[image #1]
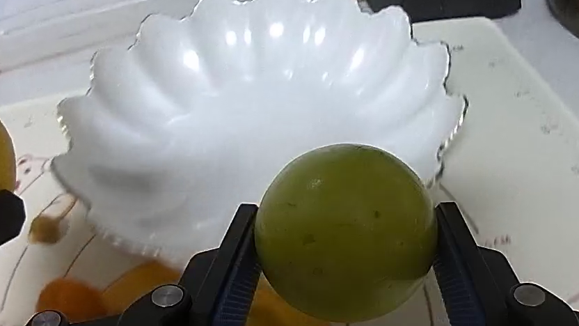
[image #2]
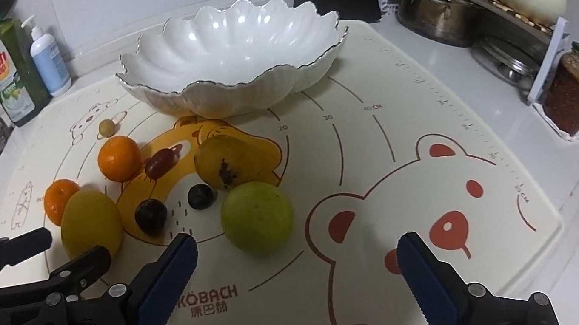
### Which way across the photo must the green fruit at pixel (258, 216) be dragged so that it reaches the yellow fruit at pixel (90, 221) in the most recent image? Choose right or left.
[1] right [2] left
2

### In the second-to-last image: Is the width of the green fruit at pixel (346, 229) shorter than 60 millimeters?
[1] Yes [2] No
1

